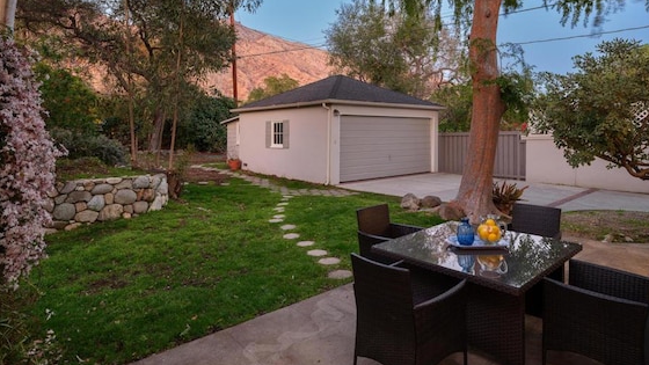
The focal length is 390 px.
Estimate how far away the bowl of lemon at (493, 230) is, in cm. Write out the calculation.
Edges: (476, 230), (505, 230)
Actual size ≈ 21.9 cm
Size in pixels = 505 - 476 = 29 px
Distance from the camera = focal length × actual size / size in pixels = 390 × 21.9 / 29 = 294.5 cm
